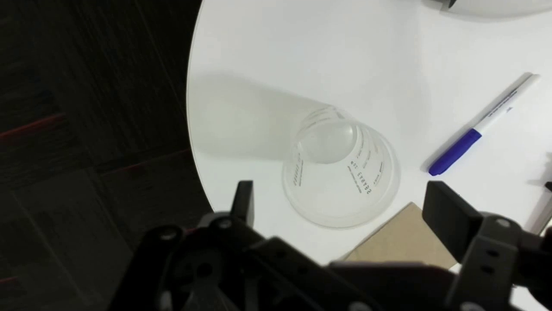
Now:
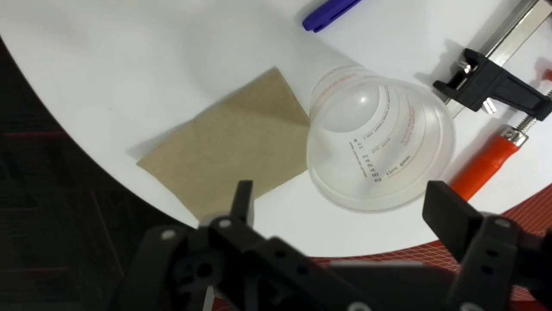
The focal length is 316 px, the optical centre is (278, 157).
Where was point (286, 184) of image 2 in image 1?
hidden
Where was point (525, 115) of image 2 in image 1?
out of view
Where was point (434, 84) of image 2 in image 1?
[544, 185]
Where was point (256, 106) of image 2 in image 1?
[398, 232]
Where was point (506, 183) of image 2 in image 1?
out of view
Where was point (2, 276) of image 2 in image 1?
out of view
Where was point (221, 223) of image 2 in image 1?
on the gripper
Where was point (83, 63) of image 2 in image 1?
[270, 231]
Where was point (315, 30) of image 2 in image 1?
[436, 174]
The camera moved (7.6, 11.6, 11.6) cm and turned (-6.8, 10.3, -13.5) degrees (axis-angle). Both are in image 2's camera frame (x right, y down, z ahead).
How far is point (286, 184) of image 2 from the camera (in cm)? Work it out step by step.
Match in image 1: hidden, so can't triangulate
Estimated depth ≈ 34.3 cm
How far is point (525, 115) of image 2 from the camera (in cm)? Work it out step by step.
Match in image 1: out of view, so can't triangulate
Estimated depth ≈ 31.2 cm
